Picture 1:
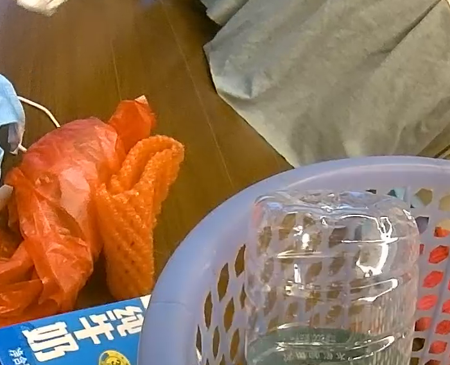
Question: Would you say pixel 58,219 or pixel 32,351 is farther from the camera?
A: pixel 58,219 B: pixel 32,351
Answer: A

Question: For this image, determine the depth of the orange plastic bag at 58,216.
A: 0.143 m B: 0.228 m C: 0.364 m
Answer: B

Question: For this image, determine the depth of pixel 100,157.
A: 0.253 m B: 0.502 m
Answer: A

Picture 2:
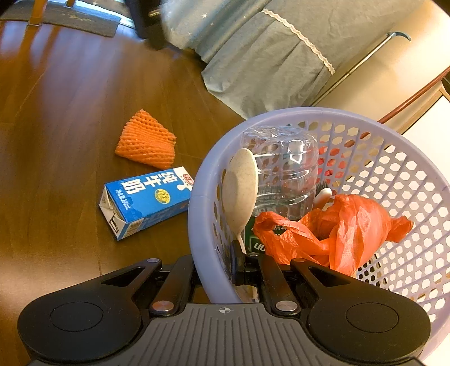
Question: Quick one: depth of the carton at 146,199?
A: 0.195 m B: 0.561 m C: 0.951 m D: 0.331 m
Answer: A

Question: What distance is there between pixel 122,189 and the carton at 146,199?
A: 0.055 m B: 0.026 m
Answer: B

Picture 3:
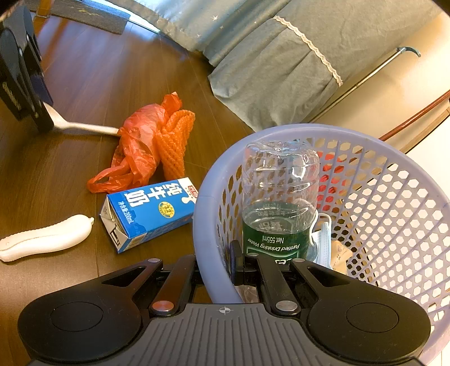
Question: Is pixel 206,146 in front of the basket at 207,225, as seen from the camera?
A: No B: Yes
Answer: A

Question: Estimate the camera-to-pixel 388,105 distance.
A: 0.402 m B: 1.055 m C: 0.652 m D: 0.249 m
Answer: C

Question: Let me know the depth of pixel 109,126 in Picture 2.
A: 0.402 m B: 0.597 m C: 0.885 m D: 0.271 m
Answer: D

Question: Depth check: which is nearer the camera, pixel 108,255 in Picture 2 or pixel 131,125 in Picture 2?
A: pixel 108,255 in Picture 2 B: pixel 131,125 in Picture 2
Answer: A

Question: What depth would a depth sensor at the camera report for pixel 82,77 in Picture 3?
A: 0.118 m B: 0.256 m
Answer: B

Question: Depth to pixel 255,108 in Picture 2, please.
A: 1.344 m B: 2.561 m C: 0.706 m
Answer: C

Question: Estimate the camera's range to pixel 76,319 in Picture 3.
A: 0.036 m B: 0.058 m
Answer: A

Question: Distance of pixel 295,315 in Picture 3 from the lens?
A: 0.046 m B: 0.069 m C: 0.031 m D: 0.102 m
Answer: A

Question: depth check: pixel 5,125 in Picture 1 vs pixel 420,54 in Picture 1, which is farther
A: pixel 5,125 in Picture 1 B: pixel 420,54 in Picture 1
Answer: B

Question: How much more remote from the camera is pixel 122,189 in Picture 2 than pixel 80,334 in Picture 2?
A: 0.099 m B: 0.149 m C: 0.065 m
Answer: B

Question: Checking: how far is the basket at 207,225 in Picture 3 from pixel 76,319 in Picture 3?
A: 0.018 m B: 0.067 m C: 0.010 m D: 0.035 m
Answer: B

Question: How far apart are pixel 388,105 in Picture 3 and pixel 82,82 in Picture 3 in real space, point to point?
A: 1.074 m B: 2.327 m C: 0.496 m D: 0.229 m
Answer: A

